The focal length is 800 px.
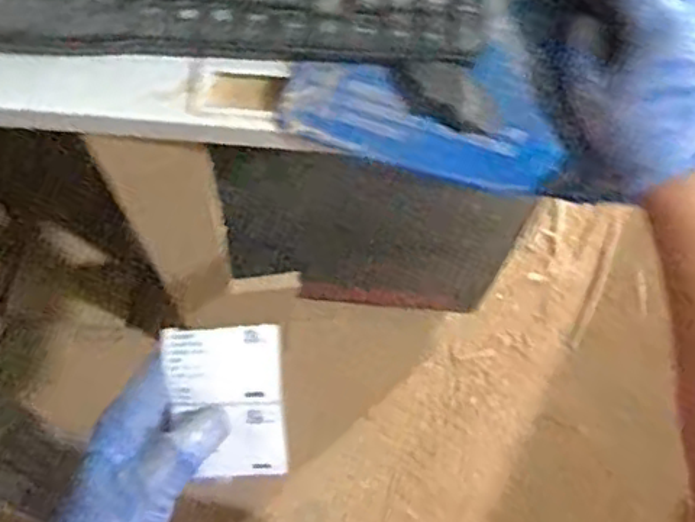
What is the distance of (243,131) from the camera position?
0.470m

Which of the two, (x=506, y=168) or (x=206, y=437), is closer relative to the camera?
(x=206, y=437)

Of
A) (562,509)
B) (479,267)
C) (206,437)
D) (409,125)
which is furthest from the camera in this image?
(562,509)

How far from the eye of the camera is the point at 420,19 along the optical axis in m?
0.466

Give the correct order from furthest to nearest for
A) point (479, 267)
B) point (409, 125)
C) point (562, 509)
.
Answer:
1. point (562, 509)
2. point (479, 267)
3. point (409, 125)

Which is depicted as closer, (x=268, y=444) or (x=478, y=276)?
(x=268, y=444)

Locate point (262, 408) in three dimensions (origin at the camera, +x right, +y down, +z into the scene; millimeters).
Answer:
(-46, 80, 432)

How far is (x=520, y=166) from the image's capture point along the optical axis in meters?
0.480

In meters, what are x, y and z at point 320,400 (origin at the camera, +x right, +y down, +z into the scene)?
(-0.052, 0.267, 1.525)

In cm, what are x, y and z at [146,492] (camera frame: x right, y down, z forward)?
(-10.2, 11.8, 40.3)

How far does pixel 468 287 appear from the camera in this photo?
1316 mm

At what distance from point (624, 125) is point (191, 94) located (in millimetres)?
244

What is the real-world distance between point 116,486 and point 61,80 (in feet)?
0.776

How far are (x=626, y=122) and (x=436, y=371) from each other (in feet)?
3.765

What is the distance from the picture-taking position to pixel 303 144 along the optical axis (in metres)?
0.482

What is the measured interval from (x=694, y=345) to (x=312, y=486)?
114.8 centimetres

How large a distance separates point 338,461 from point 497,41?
1.148 meters

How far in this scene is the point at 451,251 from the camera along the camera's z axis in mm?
1239

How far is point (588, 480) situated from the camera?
152.9 cm

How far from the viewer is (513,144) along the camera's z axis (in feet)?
1.538

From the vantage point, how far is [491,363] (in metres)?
1.582

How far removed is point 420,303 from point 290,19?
2.951 ft

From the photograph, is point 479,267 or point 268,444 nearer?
point 268,444
